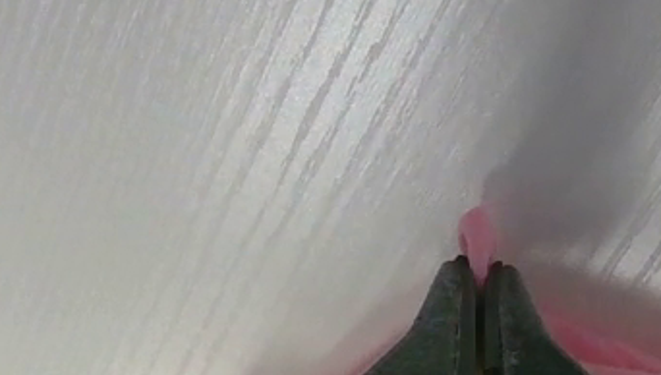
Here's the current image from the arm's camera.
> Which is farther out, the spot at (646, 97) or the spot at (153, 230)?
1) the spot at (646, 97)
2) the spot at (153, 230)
2)
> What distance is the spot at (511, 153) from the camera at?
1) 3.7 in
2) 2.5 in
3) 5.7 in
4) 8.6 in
3)
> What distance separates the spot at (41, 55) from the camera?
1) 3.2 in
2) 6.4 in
2)
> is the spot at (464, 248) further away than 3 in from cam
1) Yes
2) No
1)
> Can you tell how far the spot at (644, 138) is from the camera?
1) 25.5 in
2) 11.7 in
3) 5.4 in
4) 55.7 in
3)
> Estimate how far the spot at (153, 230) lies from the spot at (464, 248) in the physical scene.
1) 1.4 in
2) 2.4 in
2)
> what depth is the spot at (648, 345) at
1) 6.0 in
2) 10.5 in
1)
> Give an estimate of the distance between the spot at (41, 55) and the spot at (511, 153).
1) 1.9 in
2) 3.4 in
2)
